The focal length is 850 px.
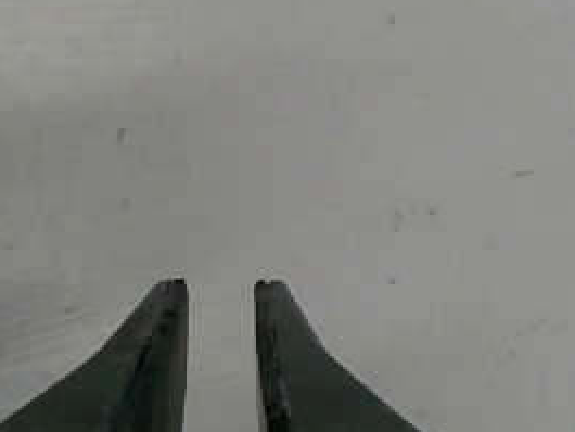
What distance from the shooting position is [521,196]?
31.5 centimetres

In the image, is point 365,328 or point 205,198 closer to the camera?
point 205,198

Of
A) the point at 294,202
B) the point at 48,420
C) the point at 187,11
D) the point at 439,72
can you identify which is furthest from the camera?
the point at 439,72

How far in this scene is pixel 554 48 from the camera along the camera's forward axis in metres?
0.319

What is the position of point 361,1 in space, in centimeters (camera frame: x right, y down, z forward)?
(2.3, -6.9, 26.6)

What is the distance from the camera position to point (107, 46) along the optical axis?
0.724 feet

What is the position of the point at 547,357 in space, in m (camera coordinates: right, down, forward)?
(0.099, 0.053, 0.329)

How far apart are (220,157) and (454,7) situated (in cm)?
10.5

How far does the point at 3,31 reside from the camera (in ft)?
0.674

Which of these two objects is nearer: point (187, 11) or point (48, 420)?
point (48, 420)

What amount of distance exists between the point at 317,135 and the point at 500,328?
0.356 feet

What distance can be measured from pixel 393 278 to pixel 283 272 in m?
0.044

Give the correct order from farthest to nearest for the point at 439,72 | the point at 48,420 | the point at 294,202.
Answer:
1. the point at 439,72
2. the point at 294,202
3. the point at 48,420

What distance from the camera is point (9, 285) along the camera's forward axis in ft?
0.696

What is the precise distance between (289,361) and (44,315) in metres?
0.129

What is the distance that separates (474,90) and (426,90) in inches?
0.90

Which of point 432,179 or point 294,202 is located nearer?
point 294,202

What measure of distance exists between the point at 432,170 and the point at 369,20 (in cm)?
5.6

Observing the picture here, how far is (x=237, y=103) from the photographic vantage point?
0.244 meters

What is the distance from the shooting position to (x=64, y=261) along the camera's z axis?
0.220 metres

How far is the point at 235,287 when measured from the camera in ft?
0.818

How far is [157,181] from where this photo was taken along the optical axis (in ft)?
0.761

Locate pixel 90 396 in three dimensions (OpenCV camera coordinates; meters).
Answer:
(-0.022, 0.020, 0.094)
